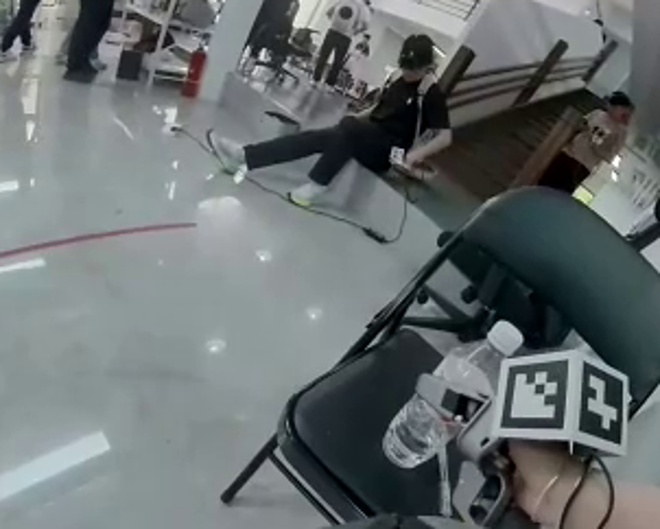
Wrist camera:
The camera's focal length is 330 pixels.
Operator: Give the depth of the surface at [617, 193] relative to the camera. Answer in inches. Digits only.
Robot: 146.0
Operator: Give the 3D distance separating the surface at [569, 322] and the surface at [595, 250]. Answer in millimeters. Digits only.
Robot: 132
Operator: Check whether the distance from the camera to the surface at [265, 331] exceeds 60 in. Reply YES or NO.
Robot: NO
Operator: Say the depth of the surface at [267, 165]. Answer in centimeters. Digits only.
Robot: 199.4
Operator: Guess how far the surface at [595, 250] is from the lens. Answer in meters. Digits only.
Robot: 0.450
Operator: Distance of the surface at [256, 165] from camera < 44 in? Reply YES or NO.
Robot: NO
